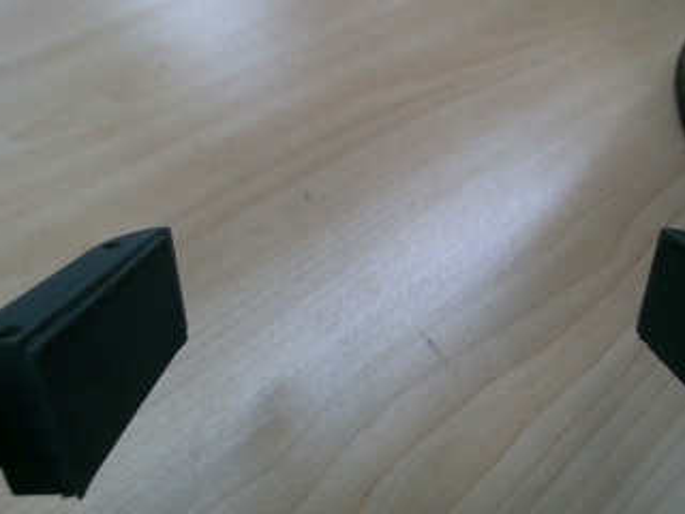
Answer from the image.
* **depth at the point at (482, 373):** 14.5 cm
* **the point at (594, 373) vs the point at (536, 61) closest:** the point at (594, 373)
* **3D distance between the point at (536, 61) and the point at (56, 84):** 20.7 cm
